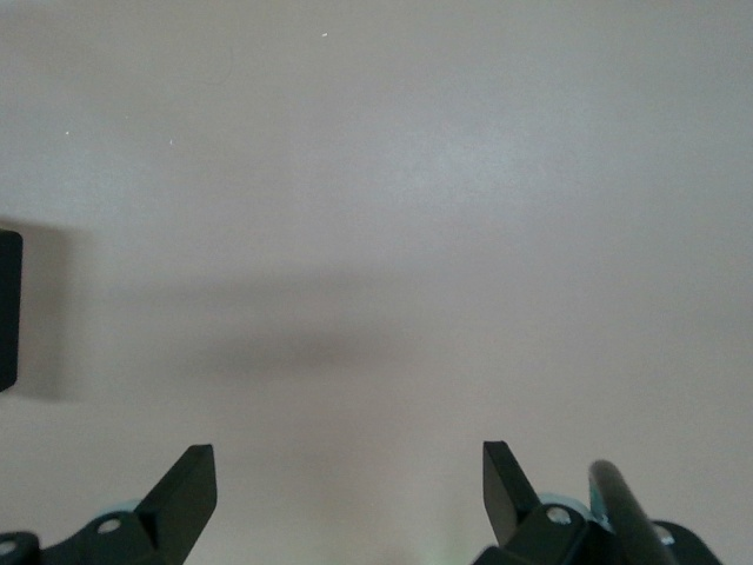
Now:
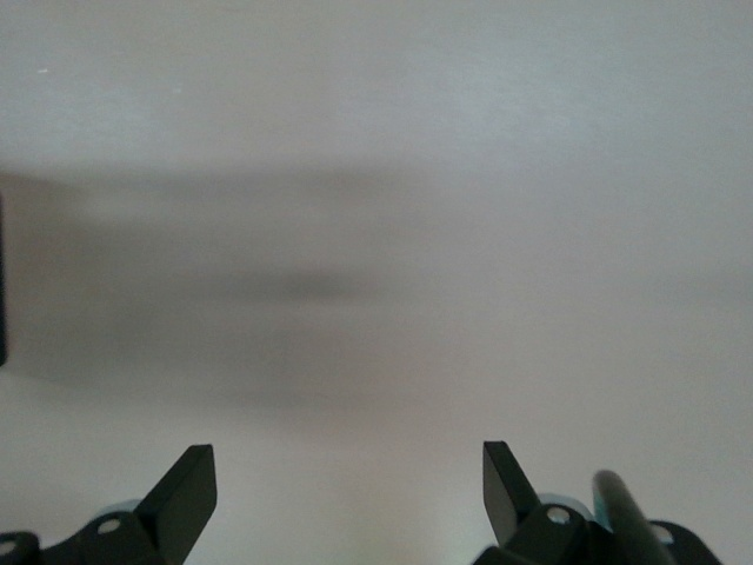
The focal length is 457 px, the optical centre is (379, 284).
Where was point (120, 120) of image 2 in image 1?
[122, 177]
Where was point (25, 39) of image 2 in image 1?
[52, 123]
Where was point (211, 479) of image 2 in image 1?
on the gripper
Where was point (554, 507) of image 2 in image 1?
on the gripper
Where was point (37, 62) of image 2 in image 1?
[59, 139]
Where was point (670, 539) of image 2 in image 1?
on the gripper
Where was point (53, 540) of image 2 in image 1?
on the gripper
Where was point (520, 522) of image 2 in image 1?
on the gripper
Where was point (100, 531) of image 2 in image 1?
on the gripper
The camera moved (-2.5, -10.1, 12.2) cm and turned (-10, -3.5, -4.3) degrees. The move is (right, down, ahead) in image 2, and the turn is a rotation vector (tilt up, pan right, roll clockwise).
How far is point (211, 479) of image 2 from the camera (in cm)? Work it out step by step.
Same point in image 1: it moves with the camera, so can't triangulate
Depth: about 14.6 cm
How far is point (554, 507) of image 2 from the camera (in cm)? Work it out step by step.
Same point in image 1: it moves with the camera, so can't triangulate
Depth: about 10.6 cm
